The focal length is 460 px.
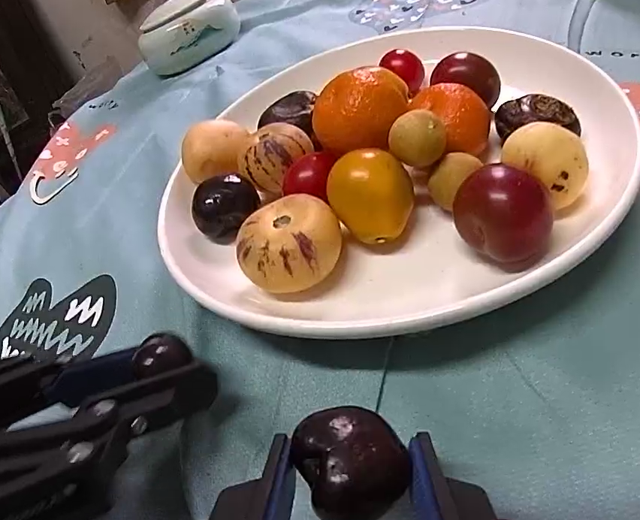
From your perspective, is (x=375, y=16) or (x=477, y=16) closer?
(x=477, y=16)

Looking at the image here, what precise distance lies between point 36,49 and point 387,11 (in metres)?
1.488

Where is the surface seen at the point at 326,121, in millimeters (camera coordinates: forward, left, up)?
(213, -2, 66)

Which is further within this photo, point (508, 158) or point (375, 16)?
point (375, 16)

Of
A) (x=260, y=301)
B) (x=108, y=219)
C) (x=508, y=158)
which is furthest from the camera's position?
(x=108, y=219)

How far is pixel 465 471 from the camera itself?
0.135 m

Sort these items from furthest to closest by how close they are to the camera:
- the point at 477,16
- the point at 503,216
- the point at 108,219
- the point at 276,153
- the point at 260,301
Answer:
the point at 477,16 → the point at 108,219 → the point at 276,153 → the point at 260,301 → the point at 503,216

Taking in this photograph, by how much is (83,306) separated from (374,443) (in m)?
0.244

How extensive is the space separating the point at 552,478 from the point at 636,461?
0.031 metres

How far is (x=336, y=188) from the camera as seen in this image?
19.9 cm

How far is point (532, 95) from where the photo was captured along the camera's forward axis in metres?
0.216

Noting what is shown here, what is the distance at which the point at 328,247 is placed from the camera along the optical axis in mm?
189

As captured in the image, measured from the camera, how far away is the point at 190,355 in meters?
0.175

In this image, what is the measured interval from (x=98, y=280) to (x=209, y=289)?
0.454ft

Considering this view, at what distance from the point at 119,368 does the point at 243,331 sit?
0.060 meters

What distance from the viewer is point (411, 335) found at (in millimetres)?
179

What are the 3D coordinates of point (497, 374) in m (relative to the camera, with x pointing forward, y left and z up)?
(0.155, -0.064, -0.040)

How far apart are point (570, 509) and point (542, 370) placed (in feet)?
0.172

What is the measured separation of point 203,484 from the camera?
0.162 meters

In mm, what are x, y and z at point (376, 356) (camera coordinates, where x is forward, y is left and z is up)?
(177, -22, -38)

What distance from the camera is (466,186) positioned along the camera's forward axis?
0.559 ft

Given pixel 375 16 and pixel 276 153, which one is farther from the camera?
pixel 375 16

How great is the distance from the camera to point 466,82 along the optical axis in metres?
0.232
